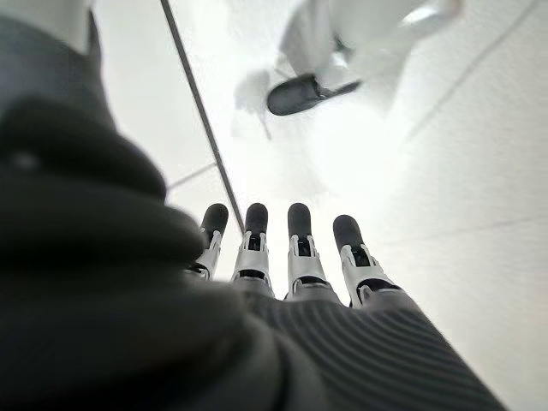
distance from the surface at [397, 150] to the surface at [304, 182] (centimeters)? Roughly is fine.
20
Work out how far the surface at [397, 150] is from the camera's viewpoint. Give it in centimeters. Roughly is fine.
53
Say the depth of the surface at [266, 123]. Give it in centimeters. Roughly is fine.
56
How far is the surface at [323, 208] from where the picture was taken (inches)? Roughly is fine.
24
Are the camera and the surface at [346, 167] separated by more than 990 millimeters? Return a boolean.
False
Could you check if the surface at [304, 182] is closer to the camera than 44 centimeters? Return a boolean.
False
